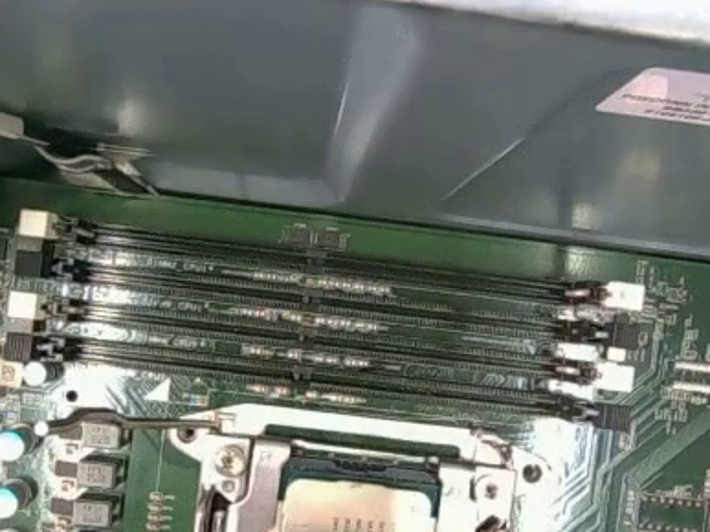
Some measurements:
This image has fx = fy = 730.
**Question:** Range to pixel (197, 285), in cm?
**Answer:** Around 19.5 centimeters.

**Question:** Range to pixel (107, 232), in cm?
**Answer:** Around 19.2 centimeters.

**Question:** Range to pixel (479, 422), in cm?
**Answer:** Around 19.9 centimeters.

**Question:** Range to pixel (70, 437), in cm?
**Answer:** Around 19.0 centimeters.

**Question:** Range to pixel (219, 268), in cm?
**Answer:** Around 19.6 centimeters.

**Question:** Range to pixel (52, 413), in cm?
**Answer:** Around 19.0 centimeters.

